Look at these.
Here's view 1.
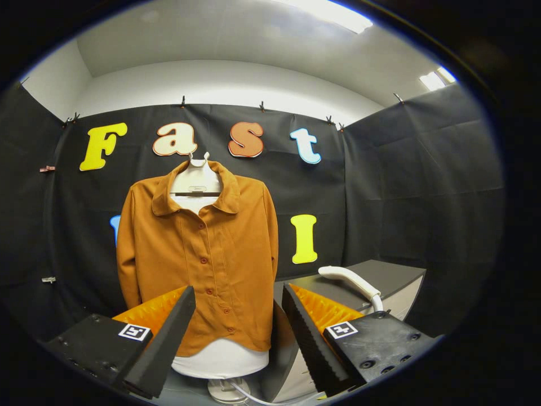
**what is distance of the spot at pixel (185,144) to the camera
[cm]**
Approximately 82.3 centimetres.

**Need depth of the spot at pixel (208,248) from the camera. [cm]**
Approximately 41.4 centimetres.

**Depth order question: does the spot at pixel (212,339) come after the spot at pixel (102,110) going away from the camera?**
No.

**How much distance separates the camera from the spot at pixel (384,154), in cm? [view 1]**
Approximately 101.9 centimetres.

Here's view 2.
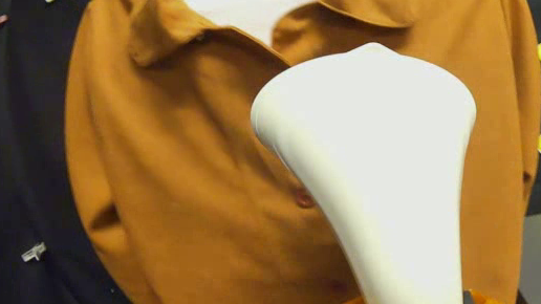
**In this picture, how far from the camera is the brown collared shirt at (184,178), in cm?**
Approximately 26.5 centimetres.

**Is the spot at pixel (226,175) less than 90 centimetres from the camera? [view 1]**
Yes.

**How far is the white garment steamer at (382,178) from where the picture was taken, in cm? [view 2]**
Approximately 11.7 centimetres.

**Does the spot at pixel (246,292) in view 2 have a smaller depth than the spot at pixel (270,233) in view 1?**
Yes.

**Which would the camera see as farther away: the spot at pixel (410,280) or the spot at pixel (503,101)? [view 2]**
The spot at pixel (503,101).

